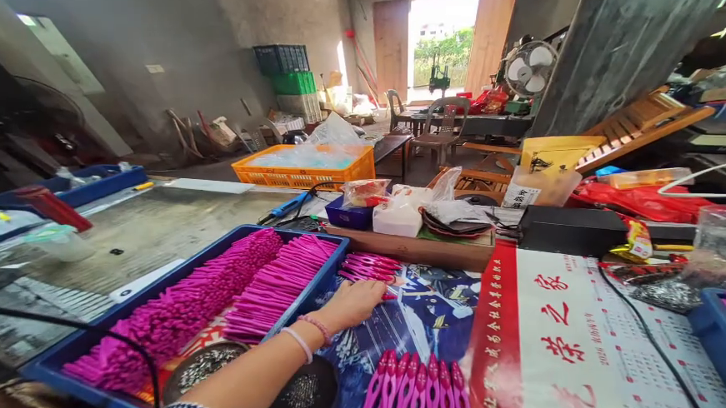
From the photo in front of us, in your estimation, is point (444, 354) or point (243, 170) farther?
point (243, 170)

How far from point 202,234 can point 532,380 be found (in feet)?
2.76

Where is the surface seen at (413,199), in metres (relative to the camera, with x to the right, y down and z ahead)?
(0.093, -0.011, 0.490)

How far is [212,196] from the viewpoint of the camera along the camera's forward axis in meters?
1.04

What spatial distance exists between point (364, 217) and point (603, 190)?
689mm

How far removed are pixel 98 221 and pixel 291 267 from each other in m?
0.88

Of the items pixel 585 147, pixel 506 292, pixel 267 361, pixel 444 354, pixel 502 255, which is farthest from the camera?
pixel 585 147

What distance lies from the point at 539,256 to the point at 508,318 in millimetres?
220

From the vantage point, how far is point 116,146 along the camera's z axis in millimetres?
4005

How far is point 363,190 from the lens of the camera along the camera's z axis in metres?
0.51

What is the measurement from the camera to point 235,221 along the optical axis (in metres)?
0.81

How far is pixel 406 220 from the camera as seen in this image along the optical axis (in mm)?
483

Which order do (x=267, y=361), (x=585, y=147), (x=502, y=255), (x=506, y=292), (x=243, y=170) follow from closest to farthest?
1. (x=267, y=361)
2. (x=506, y=292)
3. (x=502, y=255)
4. (x=585, y=147)
5. (x=243, y=170)

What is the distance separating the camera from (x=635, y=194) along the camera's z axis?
0.65 m

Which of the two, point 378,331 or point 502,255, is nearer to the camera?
point 378,331

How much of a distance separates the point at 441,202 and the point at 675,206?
0.61 m

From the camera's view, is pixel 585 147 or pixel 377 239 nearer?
pixel 377 239

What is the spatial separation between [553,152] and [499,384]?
2.353 feet

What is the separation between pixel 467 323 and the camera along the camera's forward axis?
0.40 m

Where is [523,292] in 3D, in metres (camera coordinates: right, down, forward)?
(0.298, 0.217, 0.452)

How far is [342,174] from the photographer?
94.0 centimetres

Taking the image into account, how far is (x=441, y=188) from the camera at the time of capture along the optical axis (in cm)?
51.5

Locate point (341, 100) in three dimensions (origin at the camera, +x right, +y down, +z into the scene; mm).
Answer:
(-365, -2327, 4965)
